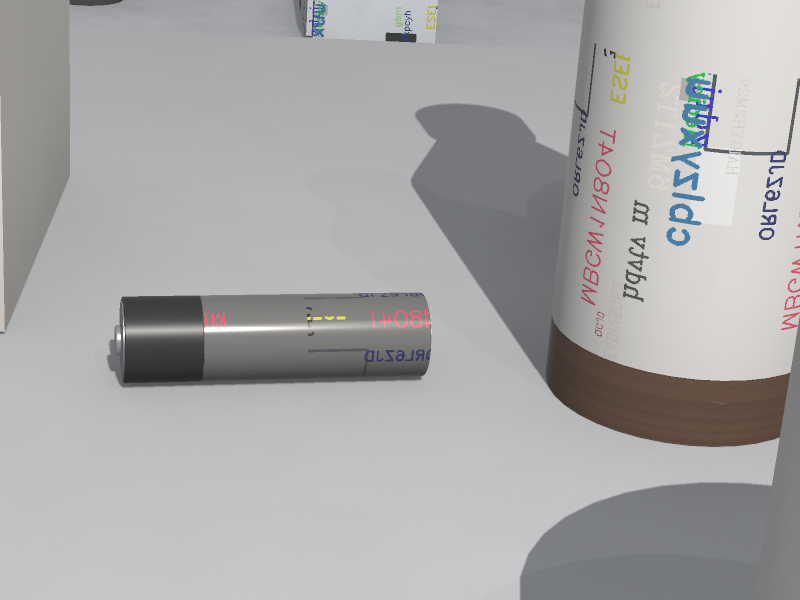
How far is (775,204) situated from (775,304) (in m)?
0.022

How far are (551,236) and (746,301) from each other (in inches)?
5.12

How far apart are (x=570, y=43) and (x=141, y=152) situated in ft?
2.767

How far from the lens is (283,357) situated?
367 mm

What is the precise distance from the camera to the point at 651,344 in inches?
13.92

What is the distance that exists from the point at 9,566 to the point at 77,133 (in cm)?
25.5

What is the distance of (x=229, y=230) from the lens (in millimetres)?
461

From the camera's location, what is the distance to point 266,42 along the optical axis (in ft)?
2.149

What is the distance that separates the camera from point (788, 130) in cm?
33.6

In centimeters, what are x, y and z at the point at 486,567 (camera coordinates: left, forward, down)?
(-1.5, 30.9, 4.7)

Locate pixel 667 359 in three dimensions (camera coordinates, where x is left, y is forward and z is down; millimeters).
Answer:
(-54, 353, 12)

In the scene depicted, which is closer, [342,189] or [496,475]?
[496,475]

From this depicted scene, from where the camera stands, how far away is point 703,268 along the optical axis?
1.132 feet

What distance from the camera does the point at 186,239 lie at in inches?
17.83

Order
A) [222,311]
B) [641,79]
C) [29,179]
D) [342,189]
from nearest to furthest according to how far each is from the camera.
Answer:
[641,79] < [222,311] < [29,179] < [342,189]

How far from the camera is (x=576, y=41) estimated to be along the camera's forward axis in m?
1.331

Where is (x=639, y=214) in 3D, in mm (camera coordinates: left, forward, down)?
(-47, 346, -17)

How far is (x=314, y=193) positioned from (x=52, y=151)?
3.07 inches

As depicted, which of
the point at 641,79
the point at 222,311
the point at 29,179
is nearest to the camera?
the point at 641,79

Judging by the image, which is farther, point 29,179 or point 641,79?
point 29,179

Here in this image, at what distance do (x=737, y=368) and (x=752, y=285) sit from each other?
0.018m

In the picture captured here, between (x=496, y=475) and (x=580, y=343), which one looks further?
(x=580, y=343)

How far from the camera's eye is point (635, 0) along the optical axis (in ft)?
1.100
